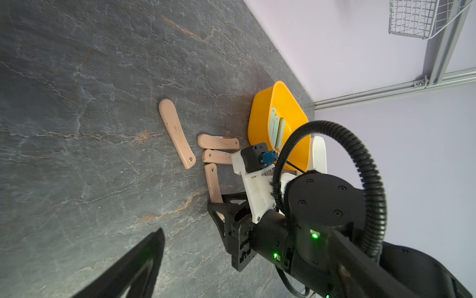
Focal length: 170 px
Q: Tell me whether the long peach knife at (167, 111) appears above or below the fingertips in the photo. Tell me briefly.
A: In the photo, the long peach knife at (167, 111) is above the fingertips.
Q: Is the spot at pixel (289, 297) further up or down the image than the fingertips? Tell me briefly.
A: In the image, the spot at pixel (289, 297) appears further down.
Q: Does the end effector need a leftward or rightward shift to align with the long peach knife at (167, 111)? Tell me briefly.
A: Left, judging by the image.
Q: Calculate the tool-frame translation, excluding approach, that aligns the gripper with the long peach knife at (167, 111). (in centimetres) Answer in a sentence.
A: Shift 10.1 cm left and 2.4 cm up.
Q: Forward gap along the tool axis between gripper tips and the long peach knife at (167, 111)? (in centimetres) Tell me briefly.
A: 16.8 cm or so.
